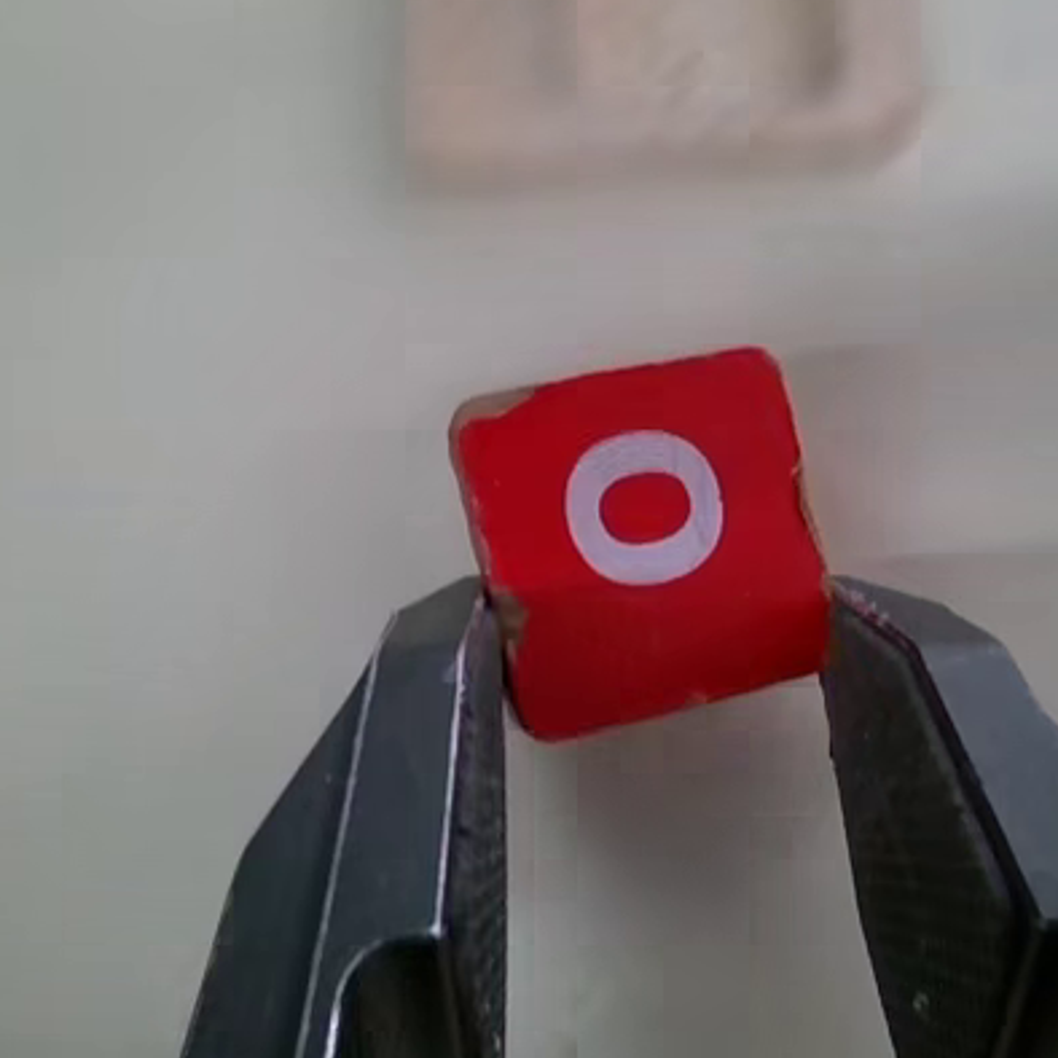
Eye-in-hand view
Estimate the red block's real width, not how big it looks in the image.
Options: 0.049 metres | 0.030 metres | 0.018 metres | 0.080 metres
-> 0.030 metres
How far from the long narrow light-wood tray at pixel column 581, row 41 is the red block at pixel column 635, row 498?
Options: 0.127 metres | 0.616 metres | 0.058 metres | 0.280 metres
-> 0.058 metres
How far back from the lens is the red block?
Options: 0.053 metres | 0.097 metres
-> 0.097 metres
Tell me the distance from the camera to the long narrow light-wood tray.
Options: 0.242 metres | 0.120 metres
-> 0.120 metres
